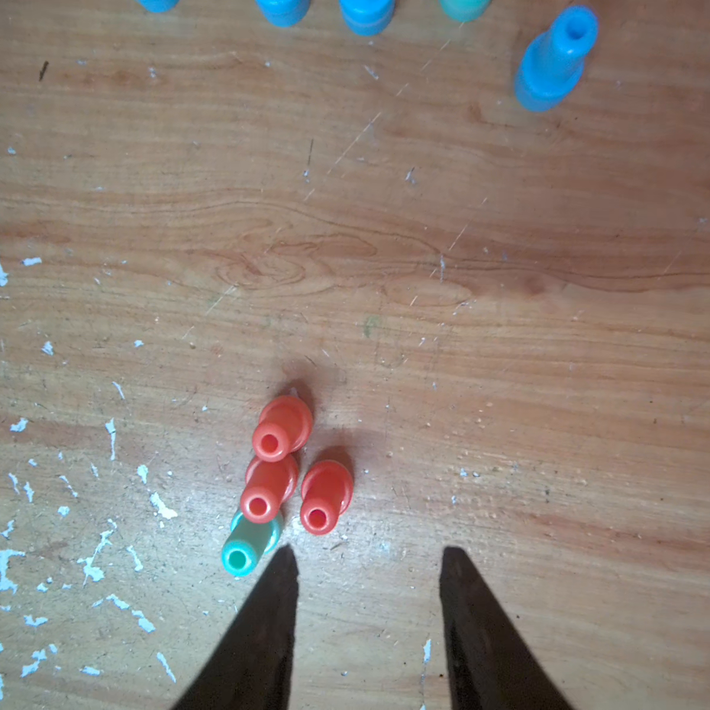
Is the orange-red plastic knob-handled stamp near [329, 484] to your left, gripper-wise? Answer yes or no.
yes
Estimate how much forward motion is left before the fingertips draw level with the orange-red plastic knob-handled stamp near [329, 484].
3.2 inches
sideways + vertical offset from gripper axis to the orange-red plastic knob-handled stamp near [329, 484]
left by 0.8 inches and down by 2.1 inches
